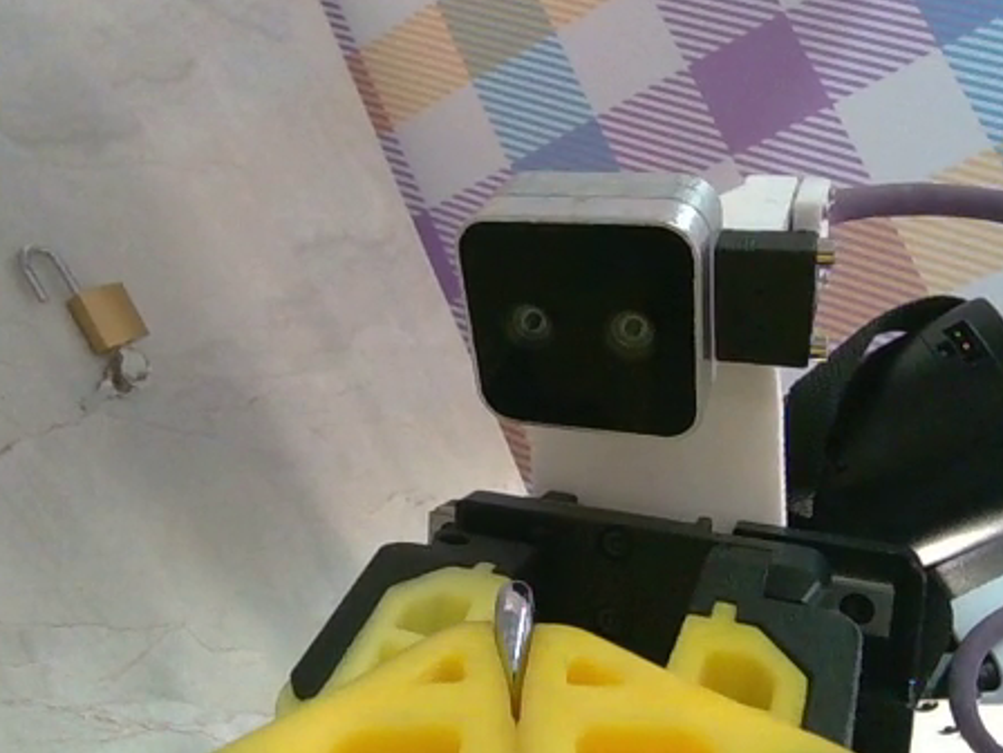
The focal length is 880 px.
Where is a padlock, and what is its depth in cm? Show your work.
Location: (106, 312)
Endpoints: (32, 246), (132, 342)
Size in the image = sqrt((132 - 32)^2 + (342 - 246)^2) = 139 px
Real size ≈ 5.2 cm
Distance from the camera = focal length * real size / size in the image = 880 * 5.2 / 139 = 32.9 cm
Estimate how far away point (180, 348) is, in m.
0.387
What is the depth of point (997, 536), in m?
0.207
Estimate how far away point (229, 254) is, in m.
0.456
